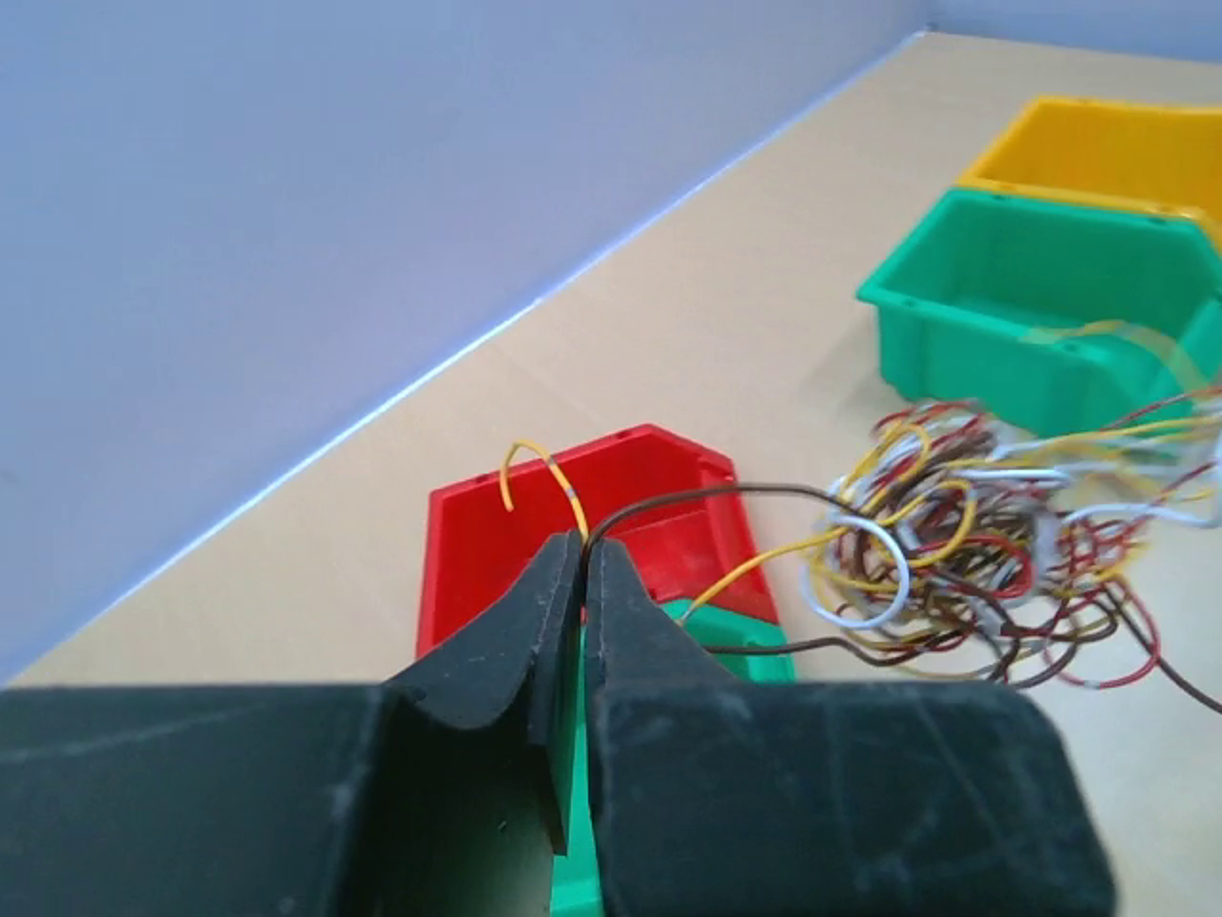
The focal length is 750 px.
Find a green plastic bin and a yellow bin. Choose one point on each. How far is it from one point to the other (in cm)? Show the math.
Green plastic bin: pixel (999, 272), depth ≈ 49.6 cm
Yellow bin: pixel (1072, 151), depth ≈ 52.4 cm
Gap in the image plane ≈ 11.5 cm
Depth gap = 52.4 - 49.6 = 2.8 cm
Straight-line distance = √(gap in the image plane² + depth gap²) = √(11.5² + 2.8²) = 11.8 cm
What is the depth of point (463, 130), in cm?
57.4
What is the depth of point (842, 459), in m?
0.472
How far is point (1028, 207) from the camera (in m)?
0.451
